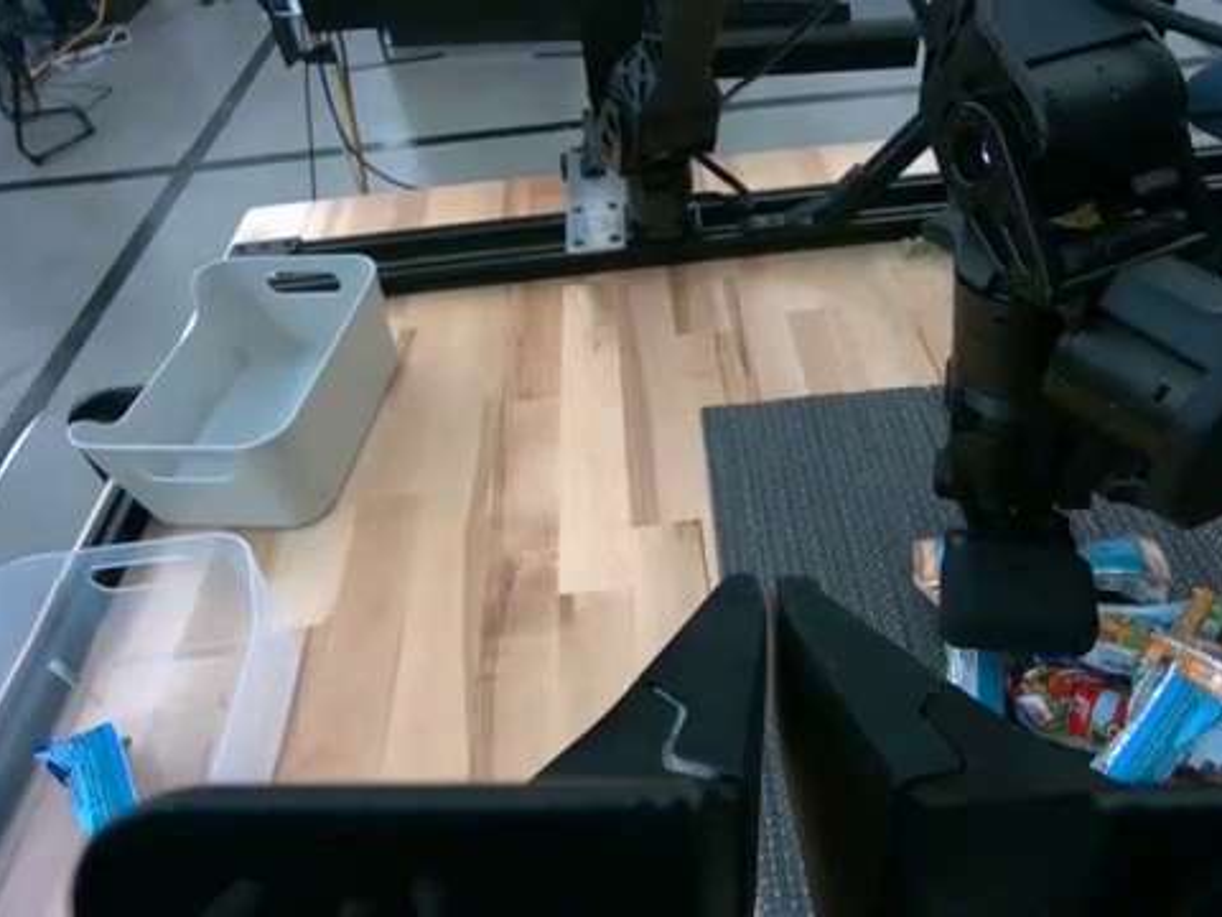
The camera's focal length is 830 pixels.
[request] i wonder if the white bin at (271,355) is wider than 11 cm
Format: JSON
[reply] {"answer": true}
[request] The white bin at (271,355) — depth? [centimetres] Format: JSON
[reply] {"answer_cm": 64}
